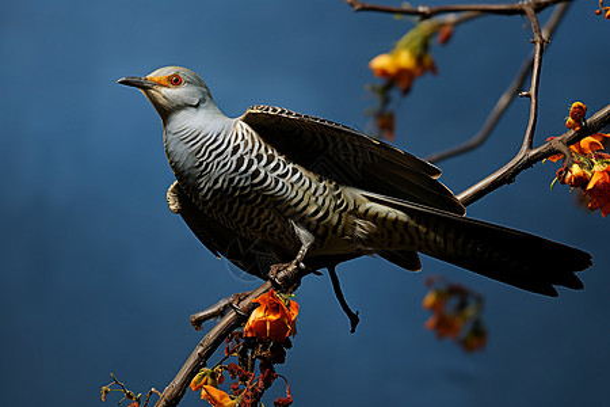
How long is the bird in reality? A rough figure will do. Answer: 32 cm
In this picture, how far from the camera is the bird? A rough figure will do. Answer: 64 cm
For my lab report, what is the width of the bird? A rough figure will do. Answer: 9 cm
